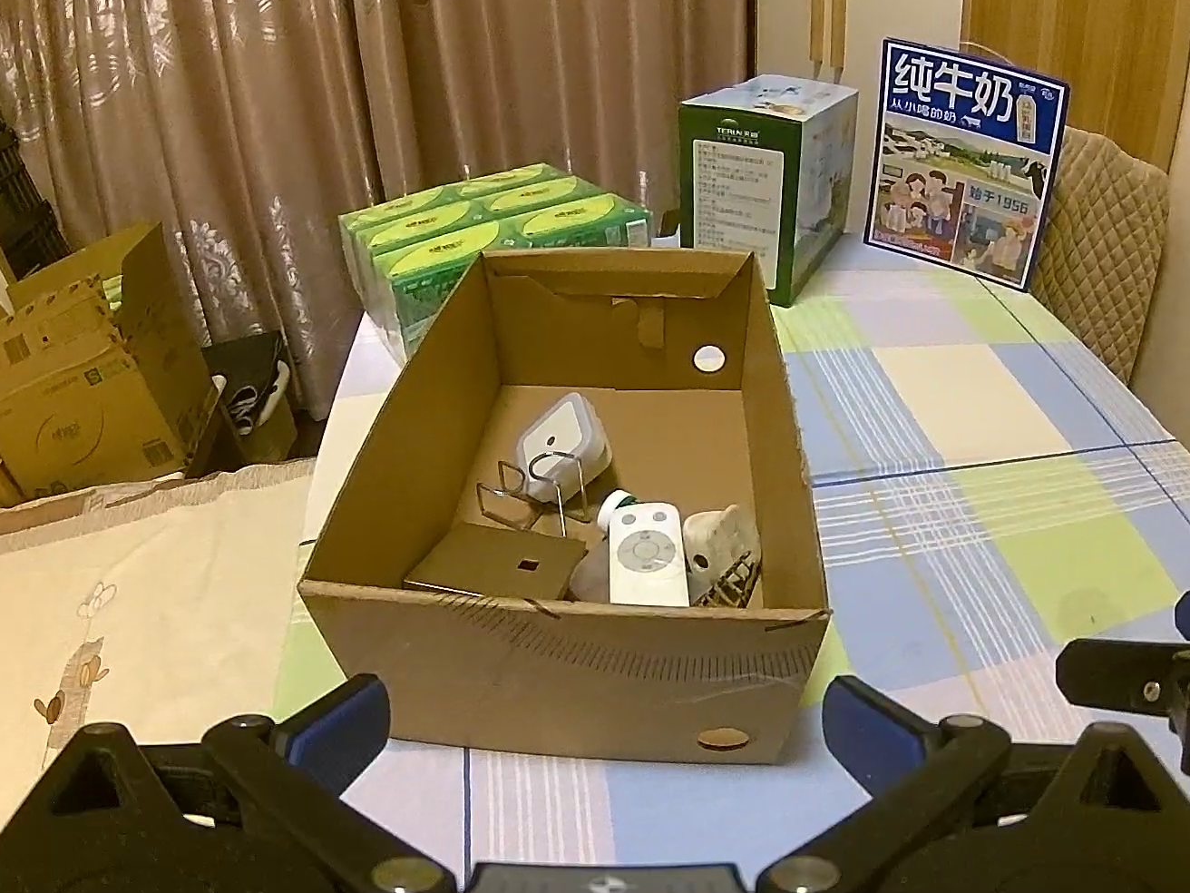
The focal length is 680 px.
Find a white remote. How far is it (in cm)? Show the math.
Pixel: (647, 543)
Opposite edges: (610, 555), (683, 554)
Size in pixels = sqrt((683 - 610)^2 + (555 - 554)^2) = 73 px
Actual size ≈ 4.0 cm
Depth = focal length * actual size / size in pixels = 680 * 4.0 / 73 = 37.3 cm
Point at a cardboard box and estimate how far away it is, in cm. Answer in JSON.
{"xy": [535, 326], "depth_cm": 53.0}
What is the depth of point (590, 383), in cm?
56.3
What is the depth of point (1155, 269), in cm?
79.3
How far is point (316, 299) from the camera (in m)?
1.57
